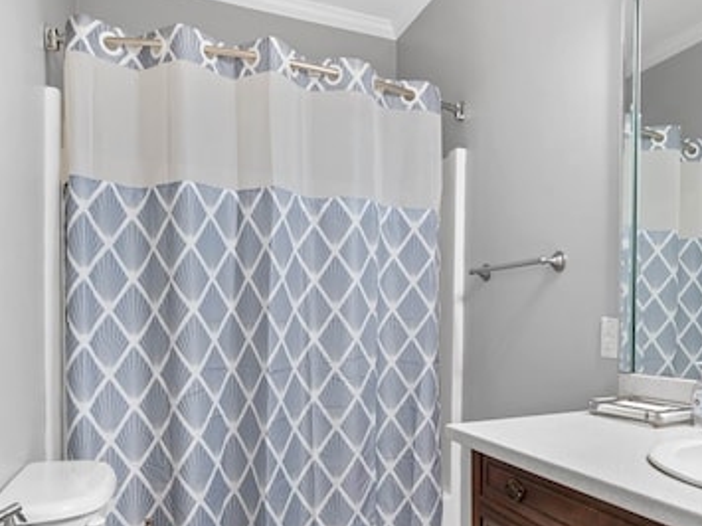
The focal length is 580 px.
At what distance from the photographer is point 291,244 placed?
6.91 ft

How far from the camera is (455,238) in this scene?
2.32 metres

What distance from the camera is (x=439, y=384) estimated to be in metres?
2.36

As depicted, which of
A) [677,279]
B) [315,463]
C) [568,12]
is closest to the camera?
[677,279]

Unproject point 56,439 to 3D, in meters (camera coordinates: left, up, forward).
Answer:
(0.89, -0.55, 1.90)

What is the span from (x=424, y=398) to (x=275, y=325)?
657 mm

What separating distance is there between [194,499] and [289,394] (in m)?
0.45

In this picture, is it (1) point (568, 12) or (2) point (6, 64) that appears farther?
(1) point (568, 12)

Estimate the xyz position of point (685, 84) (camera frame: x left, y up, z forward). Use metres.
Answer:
(-0.81, 0.43, 1.34)

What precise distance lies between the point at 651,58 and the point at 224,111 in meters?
1.37

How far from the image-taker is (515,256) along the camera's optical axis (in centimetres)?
197

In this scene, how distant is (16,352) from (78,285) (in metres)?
0.42

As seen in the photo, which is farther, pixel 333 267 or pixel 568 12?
pixel 333 267

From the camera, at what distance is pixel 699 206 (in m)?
1.29

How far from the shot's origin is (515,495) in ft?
3.68

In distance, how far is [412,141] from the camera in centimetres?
234

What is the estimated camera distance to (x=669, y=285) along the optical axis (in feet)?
4.44

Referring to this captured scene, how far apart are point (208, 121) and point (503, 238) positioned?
1090 millimetres

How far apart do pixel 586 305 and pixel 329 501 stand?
3.82 ft

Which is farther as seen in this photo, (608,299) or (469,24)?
(469,24)

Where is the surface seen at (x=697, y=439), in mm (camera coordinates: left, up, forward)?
(-672, -343, 1031)

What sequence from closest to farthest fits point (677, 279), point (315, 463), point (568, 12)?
point (677, 279)
point (568, 12)
point (315, 463)

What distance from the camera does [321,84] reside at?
227 cm
